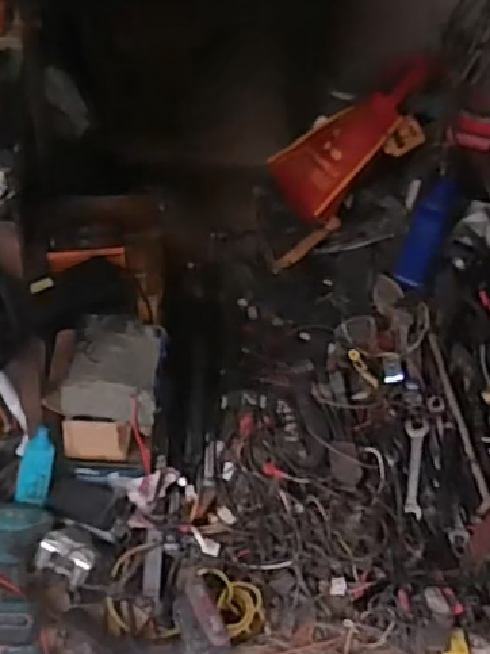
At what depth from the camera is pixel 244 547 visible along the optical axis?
1.147m

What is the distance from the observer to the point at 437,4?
1.497 meters

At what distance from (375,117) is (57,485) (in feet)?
3.001

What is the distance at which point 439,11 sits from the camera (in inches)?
59.17

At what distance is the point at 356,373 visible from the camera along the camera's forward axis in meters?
1.375

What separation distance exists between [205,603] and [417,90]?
102.9 cm

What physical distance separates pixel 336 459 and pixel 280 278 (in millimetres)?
427

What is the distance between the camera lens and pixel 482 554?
1157mm

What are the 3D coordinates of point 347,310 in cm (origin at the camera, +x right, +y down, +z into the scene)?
(18.7, -2.7, 144.5)

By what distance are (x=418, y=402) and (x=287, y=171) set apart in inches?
21.84

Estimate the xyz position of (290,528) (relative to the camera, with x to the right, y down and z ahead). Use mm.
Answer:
(71, 317, 1179)

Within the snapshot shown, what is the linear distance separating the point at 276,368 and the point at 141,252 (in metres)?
0.317

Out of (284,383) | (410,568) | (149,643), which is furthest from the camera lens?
(284,383)

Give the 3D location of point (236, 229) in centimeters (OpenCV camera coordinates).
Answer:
(-2.1, -20.1, 162.9)

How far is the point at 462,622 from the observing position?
3.660 ft

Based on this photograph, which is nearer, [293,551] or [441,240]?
[293,551]

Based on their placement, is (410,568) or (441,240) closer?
(410,568)

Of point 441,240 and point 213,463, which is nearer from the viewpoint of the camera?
point 213,463

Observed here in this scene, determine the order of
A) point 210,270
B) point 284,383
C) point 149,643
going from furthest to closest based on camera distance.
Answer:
point 210,270
point 284,383
point 149,643

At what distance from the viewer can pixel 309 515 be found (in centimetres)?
119.3

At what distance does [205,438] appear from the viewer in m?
1.249

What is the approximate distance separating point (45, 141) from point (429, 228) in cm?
68.0

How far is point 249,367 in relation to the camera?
1362mm
